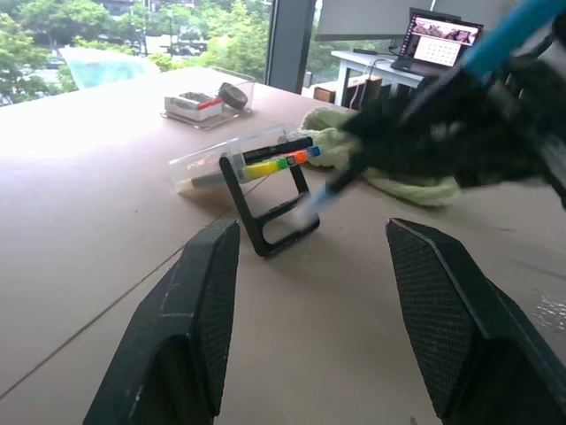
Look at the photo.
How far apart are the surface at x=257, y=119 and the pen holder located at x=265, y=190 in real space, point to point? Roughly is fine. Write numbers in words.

twenty-four centimetres

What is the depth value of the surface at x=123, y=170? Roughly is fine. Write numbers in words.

forty centimetres

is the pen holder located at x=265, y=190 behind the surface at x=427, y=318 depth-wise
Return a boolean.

true

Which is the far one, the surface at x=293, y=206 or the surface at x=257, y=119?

the surface at x=257, y=119

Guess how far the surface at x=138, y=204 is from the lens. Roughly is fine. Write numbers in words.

thirty-five centimetres

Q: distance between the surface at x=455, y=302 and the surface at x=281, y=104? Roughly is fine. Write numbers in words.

sixty-seven centimetres

